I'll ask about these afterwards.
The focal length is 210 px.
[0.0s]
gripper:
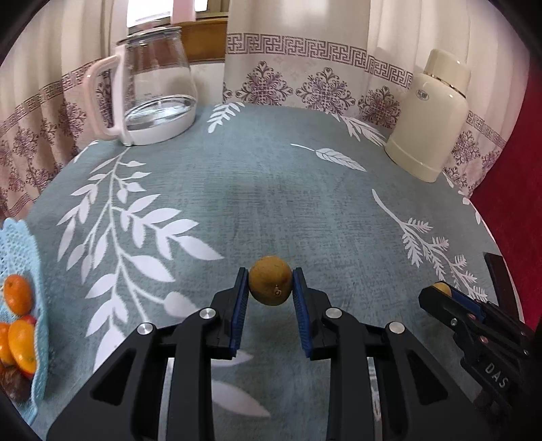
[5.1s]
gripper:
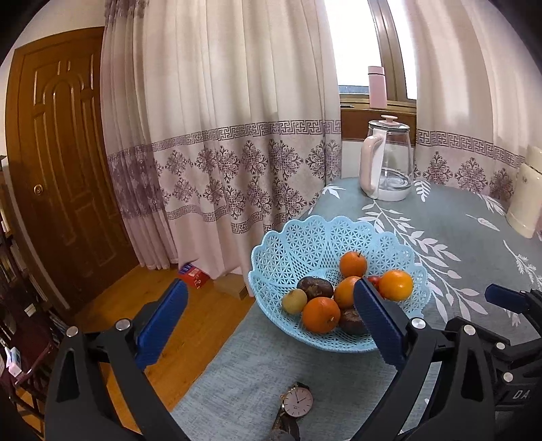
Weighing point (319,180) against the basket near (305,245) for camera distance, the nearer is the basket near (305,245).
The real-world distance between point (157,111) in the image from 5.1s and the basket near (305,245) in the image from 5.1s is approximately 104.1 cm.
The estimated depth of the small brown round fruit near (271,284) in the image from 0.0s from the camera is 10.7 cm.
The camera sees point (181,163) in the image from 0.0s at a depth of 23.7 cm.
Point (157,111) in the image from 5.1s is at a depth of 86.0 cm.
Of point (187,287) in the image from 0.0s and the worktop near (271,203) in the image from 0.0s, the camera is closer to point (187,287) in the image from 0.0s.
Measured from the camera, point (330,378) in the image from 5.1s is 15.5 cm away.
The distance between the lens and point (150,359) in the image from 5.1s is 6.1 cm.
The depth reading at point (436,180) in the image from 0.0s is 30.5 cm.
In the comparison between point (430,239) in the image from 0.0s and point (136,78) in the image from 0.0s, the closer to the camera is point (430,239) in the image from 0.0s.
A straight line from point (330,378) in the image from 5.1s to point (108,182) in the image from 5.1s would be 169.7 cm long.
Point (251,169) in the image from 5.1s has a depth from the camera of 78.9 cm.
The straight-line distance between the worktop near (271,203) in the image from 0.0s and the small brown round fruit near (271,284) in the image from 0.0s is 10.9 cm.
